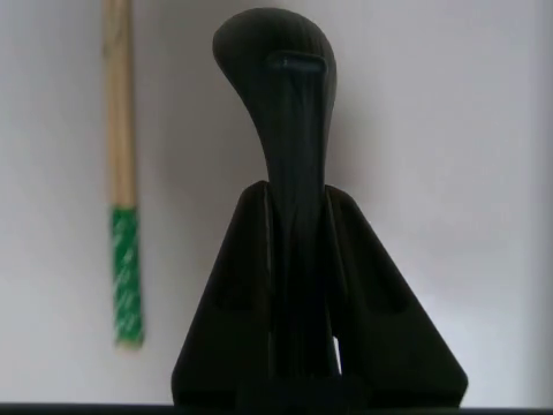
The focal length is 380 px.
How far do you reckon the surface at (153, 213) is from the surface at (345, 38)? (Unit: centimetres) approx. 13.8 centimetres
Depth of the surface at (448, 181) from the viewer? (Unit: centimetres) approx. 20.3 centimetres
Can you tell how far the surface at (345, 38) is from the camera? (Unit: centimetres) approx. 19.2 centimetres
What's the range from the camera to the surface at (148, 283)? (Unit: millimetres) approx. 210 millimetres
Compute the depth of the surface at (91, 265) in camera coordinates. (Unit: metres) approx. 0.210 metres
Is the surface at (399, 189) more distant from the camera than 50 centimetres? no
